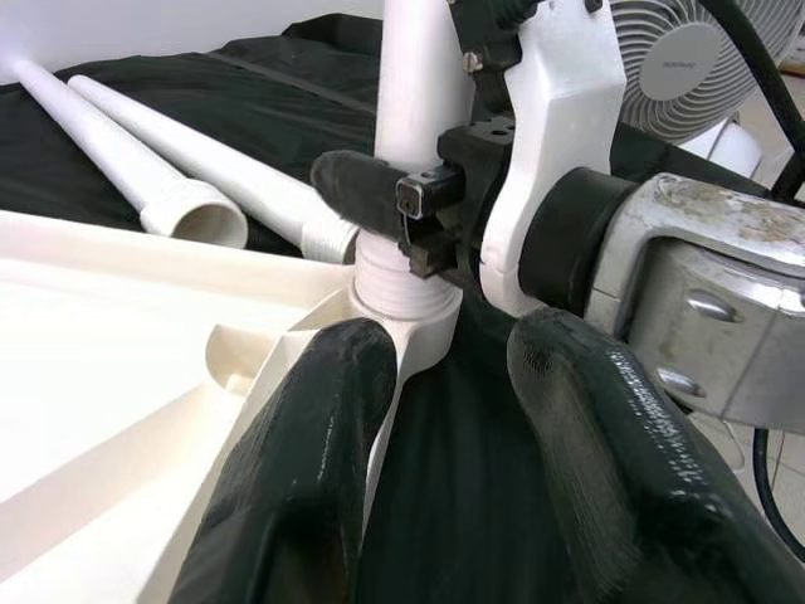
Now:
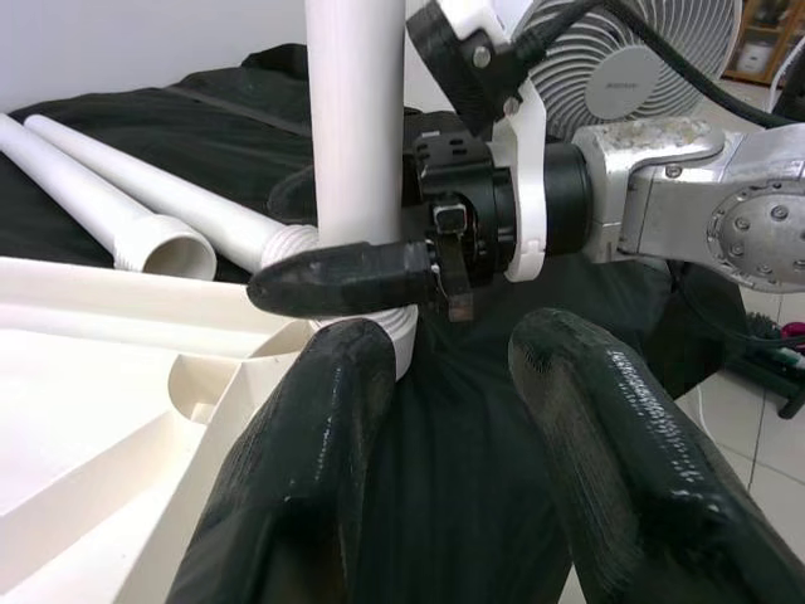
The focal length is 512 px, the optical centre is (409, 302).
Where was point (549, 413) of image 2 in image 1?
on the gripper
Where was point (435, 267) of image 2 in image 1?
moved
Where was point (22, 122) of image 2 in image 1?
[65, 81]
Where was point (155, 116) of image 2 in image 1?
[195, 81]
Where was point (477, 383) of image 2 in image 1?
hidden
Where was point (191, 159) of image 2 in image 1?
[229, 125]
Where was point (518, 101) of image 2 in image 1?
moved
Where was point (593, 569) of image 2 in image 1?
on the gripper
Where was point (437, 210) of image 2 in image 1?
moved
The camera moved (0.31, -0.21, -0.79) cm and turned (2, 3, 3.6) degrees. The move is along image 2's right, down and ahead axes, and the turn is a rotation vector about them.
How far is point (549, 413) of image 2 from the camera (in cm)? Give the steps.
Match in image 1: it moves with the camera, so can't triangulate
Depth by eye ≈ 8.3 cm
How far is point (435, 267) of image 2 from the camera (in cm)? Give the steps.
Match in image 1: it moved, so can't triangulate
Depth by eye ≈ 18.7 cm
